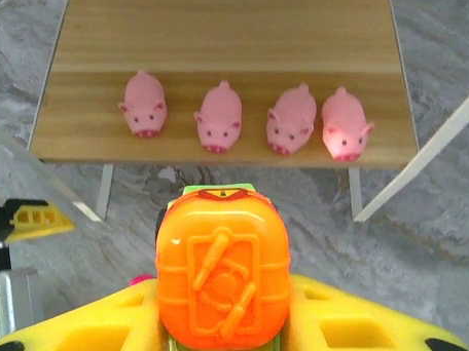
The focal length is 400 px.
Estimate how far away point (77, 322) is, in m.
0.071
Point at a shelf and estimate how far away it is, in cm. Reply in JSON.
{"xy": [228, 42], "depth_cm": 33.9}
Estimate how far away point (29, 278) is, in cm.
26.6
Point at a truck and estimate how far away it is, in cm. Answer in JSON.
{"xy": [221, 274], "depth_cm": 7.2}
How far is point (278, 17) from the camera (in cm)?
34.9
